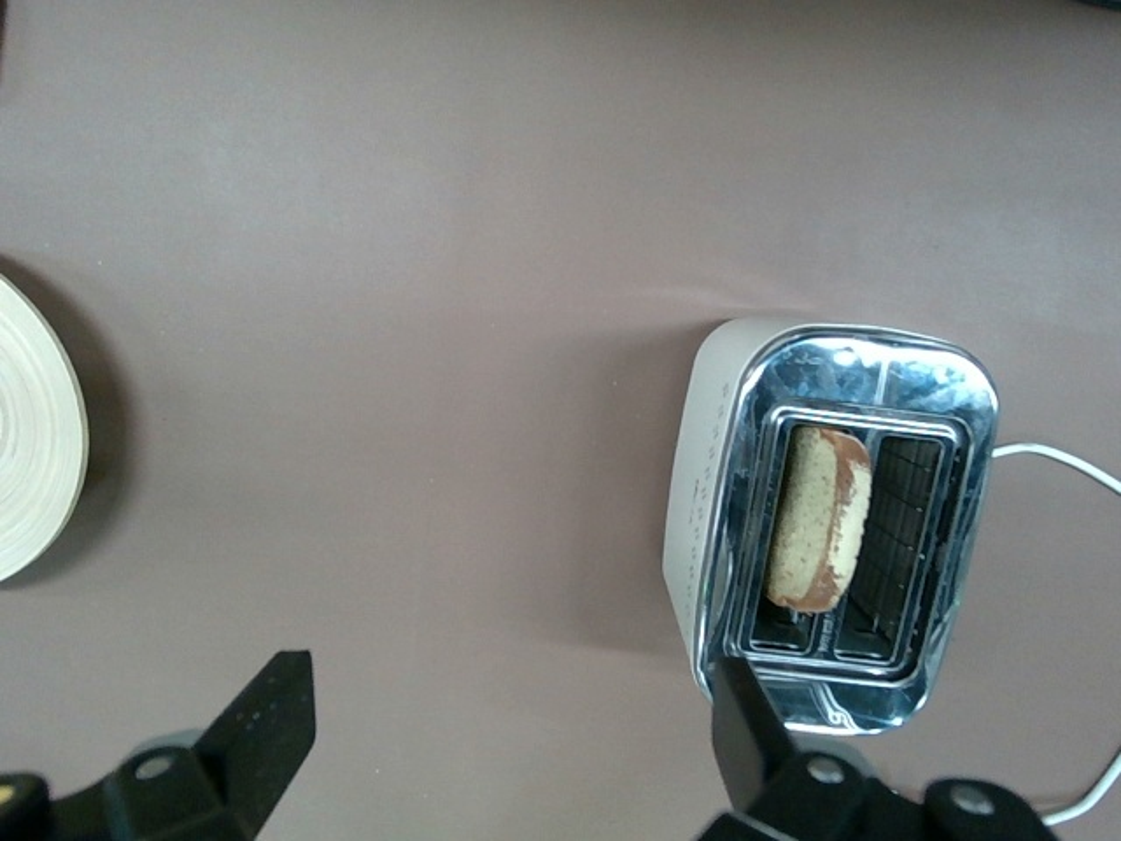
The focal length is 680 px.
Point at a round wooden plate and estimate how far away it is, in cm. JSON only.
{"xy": [32, 438], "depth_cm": 53.5}
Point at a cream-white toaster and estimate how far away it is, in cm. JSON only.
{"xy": [712, 510], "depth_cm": 40.0}
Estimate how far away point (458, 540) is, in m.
0.58
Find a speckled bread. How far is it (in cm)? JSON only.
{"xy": [820, 517], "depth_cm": 37.3}
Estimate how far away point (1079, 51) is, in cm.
50.5
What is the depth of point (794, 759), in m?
0.11
